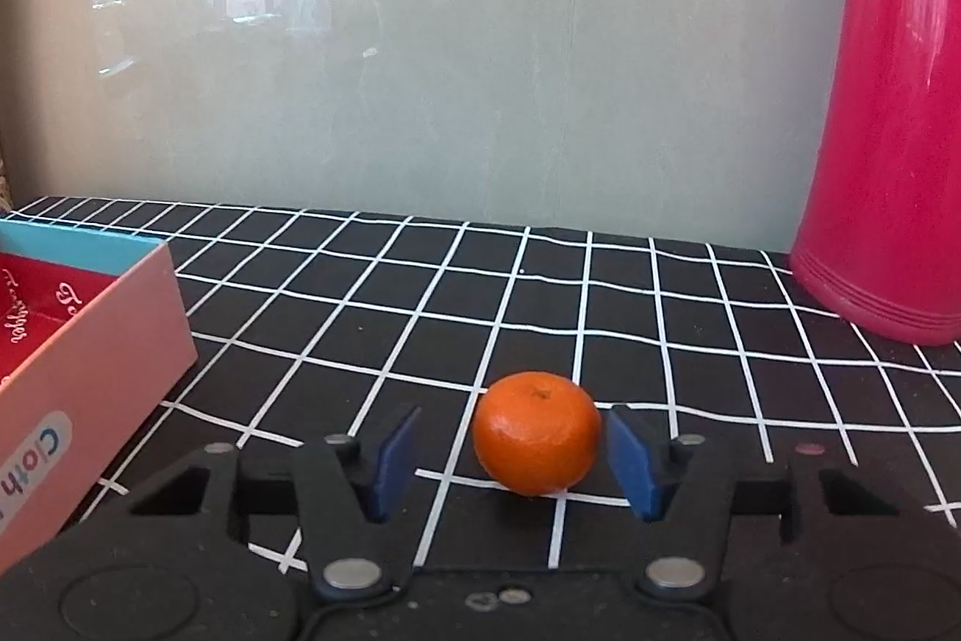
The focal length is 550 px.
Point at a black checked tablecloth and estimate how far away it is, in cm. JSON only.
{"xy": [675, 317], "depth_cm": 26.6}
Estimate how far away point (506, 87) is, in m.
0.35
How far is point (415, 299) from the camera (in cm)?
26.9
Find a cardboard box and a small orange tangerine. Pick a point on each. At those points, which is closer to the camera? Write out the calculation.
Cardboard box: at (65, 369), depth ≈ 13.1 cm
Small orange tangerine: at (537, 433), depth ≈ 15.3 cm
Depths: 13.1 < 15.3
Closer: cardboard box
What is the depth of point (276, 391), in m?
0.20
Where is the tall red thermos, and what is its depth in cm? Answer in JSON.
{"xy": [947, 67], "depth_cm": 19.6}
